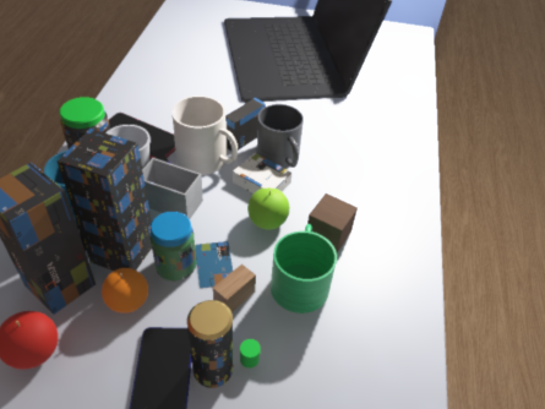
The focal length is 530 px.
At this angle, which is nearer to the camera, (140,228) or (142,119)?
(140,228)

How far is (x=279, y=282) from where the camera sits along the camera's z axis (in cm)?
74.5

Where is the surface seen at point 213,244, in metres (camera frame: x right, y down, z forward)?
(-0.095, 0.064, 0.854)

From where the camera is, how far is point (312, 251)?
2.631 feet

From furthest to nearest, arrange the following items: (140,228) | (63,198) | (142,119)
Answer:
(142,119) > (140,228) > (63,198)

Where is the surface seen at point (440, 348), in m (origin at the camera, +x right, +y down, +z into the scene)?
(0.240, 0.205, 0.746)

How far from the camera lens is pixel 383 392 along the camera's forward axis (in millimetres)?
695

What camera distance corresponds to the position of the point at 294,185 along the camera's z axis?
960 mm

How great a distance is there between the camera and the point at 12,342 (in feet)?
2.129

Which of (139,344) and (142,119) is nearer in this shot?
(139,344)

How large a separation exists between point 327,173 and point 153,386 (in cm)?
49.8

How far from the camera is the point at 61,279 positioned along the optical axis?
725mm

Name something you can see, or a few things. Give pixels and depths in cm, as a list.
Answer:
- box [244,123]: 98.5 cm
- jar [173,245]: 73.9 cm
- cap [250,353]: 69.1 cm

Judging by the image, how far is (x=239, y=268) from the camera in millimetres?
769

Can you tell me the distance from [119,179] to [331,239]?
0.341 meters

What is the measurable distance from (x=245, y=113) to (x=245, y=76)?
0.729 ft

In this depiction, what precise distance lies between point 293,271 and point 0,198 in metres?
0.417

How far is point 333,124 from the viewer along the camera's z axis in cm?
109.2
